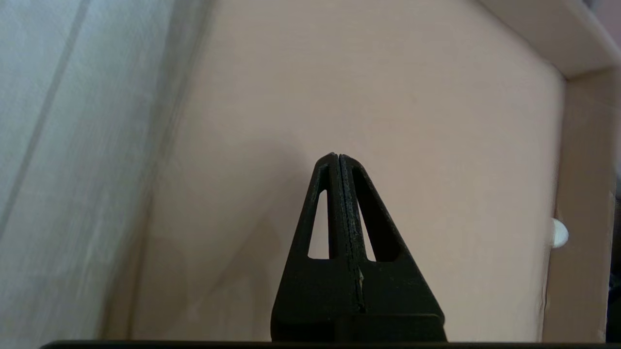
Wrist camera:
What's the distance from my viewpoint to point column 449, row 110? Approximately 24.3 cm.
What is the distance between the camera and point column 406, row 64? Approximately 22.0 cm.
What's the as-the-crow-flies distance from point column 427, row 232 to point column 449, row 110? Approximately 9.6 cm.
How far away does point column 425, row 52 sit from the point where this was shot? Approximately 22.7 cm.
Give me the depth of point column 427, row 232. Approximately 23.0 cm.
